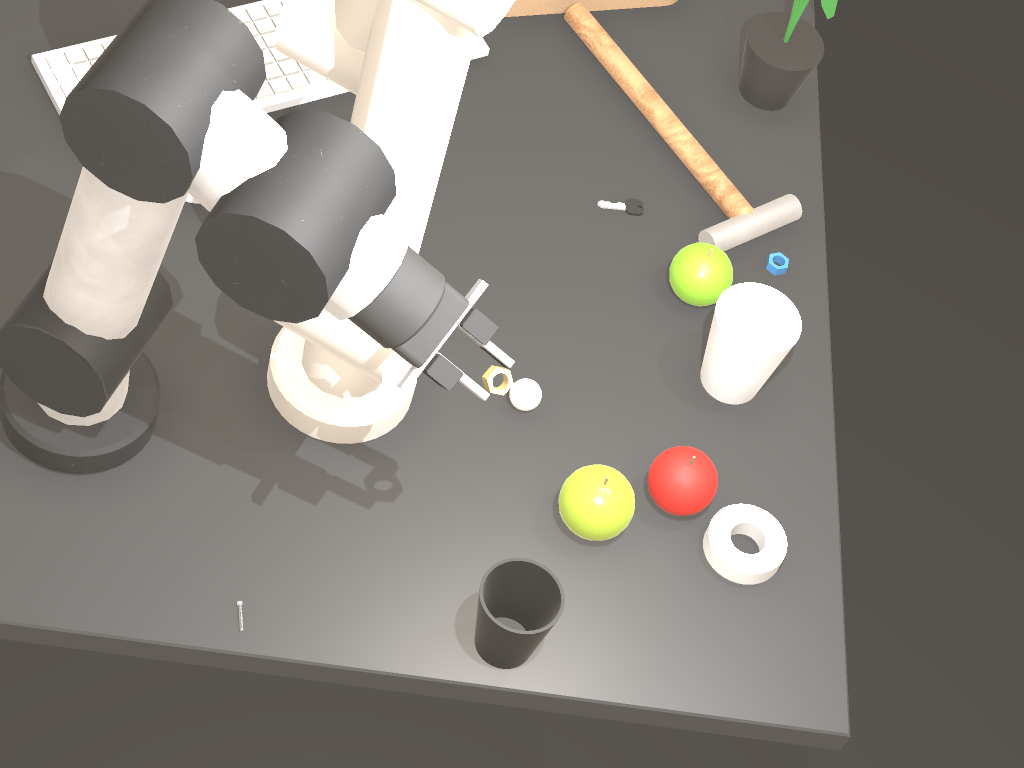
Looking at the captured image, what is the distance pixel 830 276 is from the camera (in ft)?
11.188

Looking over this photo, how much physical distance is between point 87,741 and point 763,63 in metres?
1.218

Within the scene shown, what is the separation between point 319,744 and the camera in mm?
2787

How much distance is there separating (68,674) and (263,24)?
1.000 metres

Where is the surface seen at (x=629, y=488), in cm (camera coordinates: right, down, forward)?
(10.1, 9.0, 188.5)

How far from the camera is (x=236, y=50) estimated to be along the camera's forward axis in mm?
1521

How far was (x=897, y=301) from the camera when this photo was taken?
3.407 metres

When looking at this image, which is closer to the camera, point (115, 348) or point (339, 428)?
point (115, 348)

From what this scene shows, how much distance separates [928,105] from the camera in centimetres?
367.2

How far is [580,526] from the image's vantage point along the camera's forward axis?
1874 millimetres

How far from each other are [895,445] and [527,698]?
153.8 cm

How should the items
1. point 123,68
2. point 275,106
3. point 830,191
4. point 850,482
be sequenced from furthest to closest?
point 830,191, point 850,482, point 275,106, point 123,68

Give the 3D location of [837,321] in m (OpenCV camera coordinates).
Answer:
(0.499, -0.096, 3.360)

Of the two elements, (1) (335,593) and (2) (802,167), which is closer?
(1) (335,593)

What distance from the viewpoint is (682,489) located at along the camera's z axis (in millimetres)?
1900

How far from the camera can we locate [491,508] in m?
1.908

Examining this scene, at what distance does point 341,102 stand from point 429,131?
0.530 m
